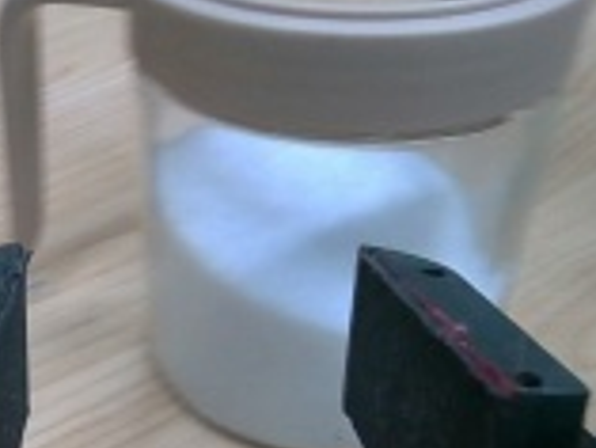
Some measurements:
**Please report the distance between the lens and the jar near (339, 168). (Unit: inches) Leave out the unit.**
5.6

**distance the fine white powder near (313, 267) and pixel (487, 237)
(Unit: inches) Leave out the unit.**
1.3

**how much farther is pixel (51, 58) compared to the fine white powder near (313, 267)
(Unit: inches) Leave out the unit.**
7.2

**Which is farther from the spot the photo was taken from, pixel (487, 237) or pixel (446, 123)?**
pixel (487, 237)

